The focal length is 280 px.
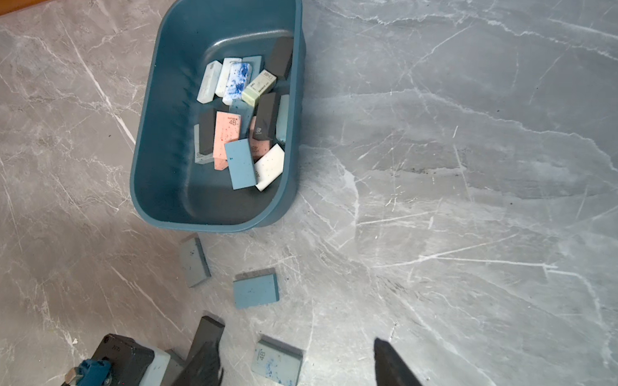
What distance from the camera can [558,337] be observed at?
0.220m

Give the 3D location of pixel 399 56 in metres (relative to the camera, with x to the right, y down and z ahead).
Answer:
(0.094, -0.133, 0.300)

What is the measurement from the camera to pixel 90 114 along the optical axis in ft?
1.292

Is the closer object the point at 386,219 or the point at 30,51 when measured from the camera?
the point at 386,219

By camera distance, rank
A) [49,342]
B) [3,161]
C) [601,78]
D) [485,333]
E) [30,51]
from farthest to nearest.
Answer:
[30,51] → [3,161] → [49,342] → [601,78] → [485,333]

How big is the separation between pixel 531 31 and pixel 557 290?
0.711 ft

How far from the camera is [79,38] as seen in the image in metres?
0.436

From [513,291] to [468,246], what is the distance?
44 mm

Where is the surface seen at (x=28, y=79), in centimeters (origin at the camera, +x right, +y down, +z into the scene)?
(-46.9, -17.6, 44.7)

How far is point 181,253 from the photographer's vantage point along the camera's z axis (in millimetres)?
300

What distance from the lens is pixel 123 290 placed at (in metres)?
0.319

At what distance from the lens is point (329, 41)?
324 mm

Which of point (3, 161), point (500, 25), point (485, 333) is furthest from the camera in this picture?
point (3, 161)

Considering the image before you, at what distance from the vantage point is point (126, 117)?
1.232 feet

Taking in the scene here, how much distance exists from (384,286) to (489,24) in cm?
25.8

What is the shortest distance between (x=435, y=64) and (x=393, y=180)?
4.65 inches

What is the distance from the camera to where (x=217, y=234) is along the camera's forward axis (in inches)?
12.04

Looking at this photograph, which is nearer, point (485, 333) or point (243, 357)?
point (485, 333)

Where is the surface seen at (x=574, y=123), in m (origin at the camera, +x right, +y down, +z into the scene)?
(0.224, -0.055, 0.250)

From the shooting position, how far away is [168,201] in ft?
0.980

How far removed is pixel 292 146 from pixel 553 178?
220mm

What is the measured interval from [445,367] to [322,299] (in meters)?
0.111

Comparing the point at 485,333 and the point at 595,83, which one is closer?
the point at 485,333
